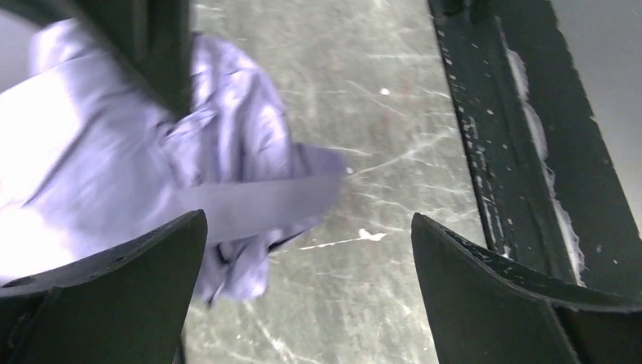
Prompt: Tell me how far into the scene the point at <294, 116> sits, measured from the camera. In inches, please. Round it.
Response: 19

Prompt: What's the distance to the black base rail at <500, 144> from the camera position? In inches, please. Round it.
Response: 15

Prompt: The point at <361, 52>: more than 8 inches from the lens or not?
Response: yep

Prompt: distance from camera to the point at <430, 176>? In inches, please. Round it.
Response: 16

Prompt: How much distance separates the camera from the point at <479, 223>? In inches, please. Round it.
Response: 14

